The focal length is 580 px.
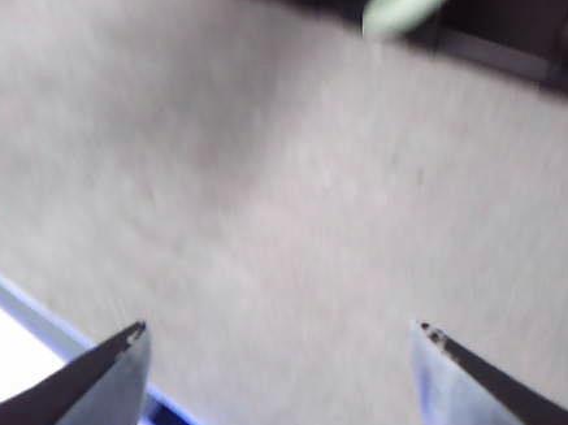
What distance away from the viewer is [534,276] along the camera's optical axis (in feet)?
1.368

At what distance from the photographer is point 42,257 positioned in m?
0.525

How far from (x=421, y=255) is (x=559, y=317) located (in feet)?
0.337

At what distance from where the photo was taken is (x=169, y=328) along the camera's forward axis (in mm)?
476

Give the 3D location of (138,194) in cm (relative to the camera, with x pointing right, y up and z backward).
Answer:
(-12.9, 1.6, -52.1)

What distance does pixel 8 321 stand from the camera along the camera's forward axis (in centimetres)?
51.4

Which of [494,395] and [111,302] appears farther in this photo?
[111,302]

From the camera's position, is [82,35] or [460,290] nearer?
[460,290]

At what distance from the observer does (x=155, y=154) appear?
53.0cm

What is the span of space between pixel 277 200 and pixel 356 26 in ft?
0.558

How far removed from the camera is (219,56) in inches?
21.51

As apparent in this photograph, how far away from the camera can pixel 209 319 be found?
0.470m

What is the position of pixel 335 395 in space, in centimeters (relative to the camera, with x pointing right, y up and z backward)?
(3.8, -13.4, -42.7)

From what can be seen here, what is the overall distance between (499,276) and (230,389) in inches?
8.58

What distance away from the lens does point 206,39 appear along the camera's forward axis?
1.825 feet

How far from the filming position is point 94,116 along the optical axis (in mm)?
560

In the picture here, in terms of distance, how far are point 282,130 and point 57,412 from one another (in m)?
0.431

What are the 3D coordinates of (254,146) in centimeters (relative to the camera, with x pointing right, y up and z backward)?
(-2.6, 5.7, -50.8)

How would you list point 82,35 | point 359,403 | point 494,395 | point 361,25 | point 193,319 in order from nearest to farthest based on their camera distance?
1. point 494,395
2. point 359,403
3. point 193,319
4. point 361,25
5. point 82,35

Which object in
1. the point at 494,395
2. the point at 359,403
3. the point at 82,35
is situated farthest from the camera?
the point at 82,35

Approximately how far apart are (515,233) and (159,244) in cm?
28.6

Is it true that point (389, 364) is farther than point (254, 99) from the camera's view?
No

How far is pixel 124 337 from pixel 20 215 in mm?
477
